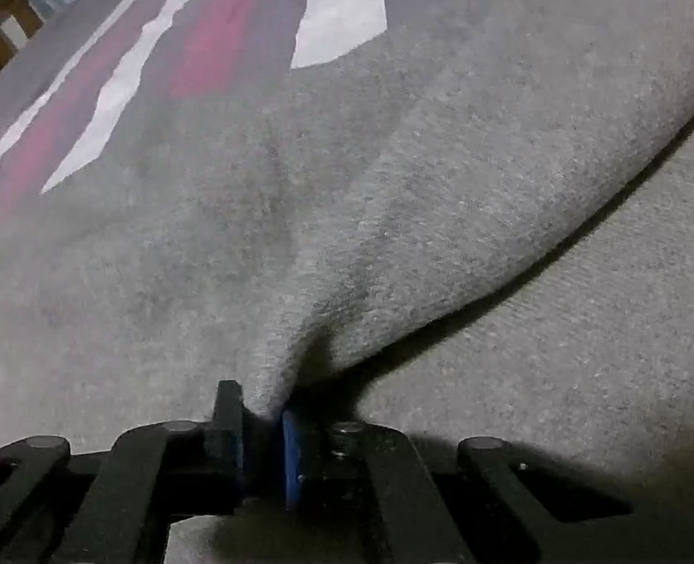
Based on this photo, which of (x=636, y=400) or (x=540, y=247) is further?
(x=540, y=247)

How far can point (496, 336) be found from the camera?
132mm

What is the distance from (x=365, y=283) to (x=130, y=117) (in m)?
0.31

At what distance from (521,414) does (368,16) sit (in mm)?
253

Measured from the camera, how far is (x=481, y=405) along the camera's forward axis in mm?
125

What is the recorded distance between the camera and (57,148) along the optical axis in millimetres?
437

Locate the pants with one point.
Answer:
(431, 143)

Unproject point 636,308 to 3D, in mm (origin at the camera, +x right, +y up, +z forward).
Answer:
(60, -6, 118)

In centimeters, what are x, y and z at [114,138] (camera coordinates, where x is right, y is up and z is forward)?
(-15.1, 9.4, 37.7)

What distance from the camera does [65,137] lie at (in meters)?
0.45

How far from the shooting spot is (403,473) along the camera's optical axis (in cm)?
8.5

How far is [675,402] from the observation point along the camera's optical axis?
10.4 centimetres

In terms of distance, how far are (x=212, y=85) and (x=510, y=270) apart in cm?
26.6

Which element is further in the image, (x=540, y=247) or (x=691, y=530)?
(x=540, y=247)

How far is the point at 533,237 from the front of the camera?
132 mm

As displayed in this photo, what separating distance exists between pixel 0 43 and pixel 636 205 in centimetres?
205.4

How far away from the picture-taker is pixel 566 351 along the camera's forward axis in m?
0.12
